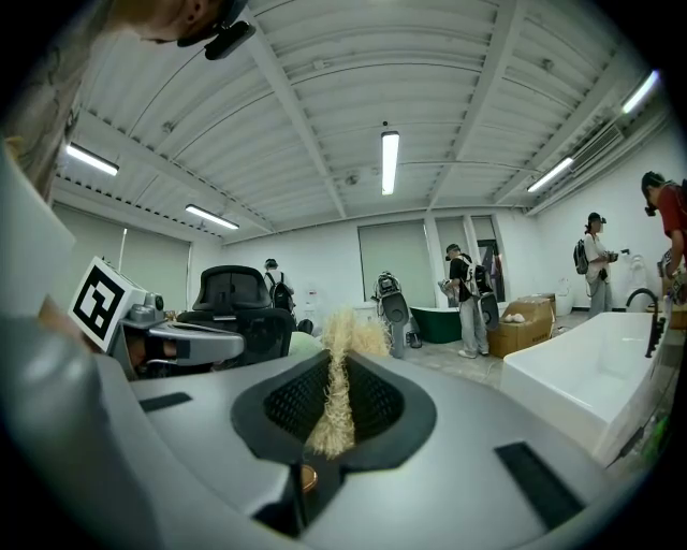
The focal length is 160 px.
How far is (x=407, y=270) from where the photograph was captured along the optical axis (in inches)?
141.75

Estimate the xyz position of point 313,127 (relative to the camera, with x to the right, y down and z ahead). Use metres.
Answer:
(-0.325, -1.744, 1.565)

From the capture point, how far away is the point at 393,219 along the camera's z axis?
3.687m

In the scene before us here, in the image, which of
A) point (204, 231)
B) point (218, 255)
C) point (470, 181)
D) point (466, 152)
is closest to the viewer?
point (466, 152)

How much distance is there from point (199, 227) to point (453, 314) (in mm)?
6234

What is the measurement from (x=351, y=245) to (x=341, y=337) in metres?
3.744

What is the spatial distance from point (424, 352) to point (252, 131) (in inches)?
155.36

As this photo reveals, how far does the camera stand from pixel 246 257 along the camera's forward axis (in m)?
4.234

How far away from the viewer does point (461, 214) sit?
3.390 meters

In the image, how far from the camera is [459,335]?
2.504 metres

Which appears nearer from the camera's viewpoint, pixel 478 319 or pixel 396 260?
pixel 478 319

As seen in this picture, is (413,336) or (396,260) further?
(396,260)

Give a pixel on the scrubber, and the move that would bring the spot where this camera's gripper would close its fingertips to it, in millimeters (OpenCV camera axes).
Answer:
[334,414], offset (3, 45, -16)

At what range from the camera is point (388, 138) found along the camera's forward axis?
142.7 centimetres

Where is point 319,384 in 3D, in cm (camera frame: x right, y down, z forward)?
(-1.3, 6.8, 8.6)

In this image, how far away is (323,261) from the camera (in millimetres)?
3830

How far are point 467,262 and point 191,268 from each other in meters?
5.774

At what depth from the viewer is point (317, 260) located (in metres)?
3.858
